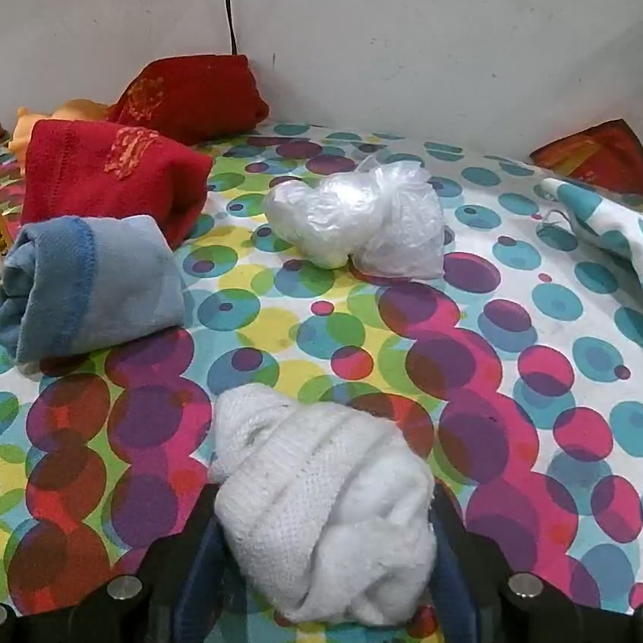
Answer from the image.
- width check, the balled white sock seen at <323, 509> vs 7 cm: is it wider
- no
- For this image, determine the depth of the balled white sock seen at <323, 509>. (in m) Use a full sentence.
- The camera is separated from the balled white sock seen at <323, 509> by 0.096 m.
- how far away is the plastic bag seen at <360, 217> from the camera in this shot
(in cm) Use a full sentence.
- Measured from the camera, the plastic bag seen at <360, 217> is 16.7 cm away.
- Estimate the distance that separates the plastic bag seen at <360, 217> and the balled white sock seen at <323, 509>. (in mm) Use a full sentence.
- The plastic bag seen at <360, 217> and the balled white sock seen at <323, 509> sit about 114 mm from each other.
